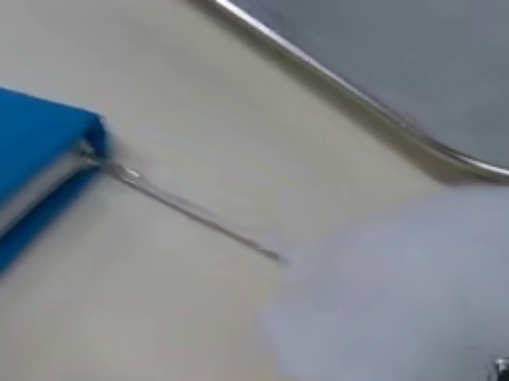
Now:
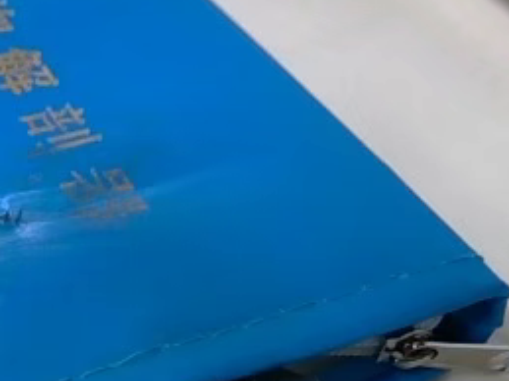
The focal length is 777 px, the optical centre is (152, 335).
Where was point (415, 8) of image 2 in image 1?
[192, 70]
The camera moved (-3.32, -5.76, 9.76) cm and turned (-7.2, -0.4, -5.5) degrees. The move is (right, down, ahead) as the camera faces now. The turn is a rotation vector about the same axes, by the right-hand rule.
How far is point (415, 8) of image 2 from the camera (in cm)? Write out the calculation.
In image 1: (192, 70)
Lens distortion: small
With the camera's turn undone = (192, 70) rotated by (7.2, 0.4, 5.5) degrees = (231, -39)
Parallax in x = 231 - 415 = -184 px
Pixels from centre = 231 - 152 = 79 px
Depth = (focal length × move right - pixels from centre × move ahead) / parallax = (777 × (-3.32) - 79 × 9.76) / (-184) = (-2579.64 - 771.04) / (-184) = -3350.68 / (-184) = 18.2 cm
